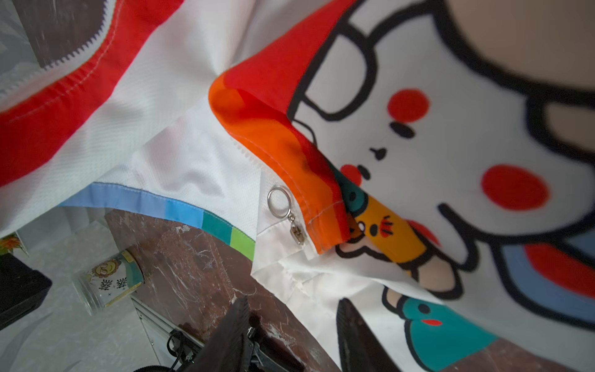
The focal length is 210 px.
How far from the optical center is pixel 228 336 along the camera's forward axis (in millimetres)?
70

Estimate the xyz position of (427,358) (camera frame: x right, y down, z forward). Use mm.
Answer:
(79, 92, 120)

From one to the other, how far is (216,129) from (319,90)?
0.121 m

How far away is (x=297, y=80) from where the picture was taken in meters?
0.072

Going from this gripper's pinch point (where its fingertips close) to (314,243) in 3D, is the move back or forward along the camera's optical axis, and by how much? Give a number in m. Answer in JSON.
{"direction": "forward", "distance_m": 0.033}

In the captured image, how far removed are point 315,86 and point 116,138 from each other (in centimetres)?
13.9

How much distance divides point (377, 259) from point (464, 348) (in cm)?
6.7

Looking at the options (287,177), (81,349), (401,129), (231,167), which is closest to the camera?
(401,129)

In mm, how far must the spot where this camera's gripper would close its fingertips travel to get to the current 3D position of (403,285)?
53

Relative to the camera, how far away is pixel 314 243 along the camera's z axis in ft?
0.414

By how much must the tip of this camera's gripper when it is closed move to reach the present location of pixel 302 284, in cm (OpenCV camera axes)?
(1.1, 2.0, 6.8)

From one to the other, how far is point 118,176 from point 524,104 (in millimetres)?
276

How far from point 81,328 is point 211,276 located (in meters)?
0.478

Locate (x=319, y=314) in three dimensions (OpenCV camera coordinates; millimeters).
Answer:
(22, 89, 158)

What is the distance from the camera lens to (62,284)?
45.3 cm

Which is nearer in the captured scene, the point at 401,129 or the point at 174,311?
the point at 401,129

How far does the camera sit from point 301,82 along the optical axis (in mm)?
71

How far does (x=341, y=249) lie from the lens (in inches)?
4.68

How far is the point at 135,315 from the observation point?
564 mm

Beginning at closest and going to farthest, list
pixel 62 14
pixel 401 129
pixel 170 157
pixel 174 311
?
pixel 401 129 → pixel 170 157 → pixel 62 14 → pixel 174 311

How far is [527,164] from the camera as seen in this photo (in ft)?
0.166

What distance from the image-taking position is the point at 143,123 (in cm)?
13.8

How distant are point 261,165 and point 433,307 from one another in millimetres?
125

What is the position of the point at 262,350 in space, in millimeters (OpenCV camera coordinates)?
(-30, 166, 228)

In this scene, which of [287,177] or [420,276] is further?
[287,177]

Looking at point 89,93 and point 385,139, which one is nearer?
point 385,139

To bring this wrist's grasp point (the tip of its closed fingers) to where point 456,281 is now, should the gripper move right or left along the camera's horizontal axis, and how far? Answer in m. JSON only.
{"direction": "right", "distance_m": 0.060}
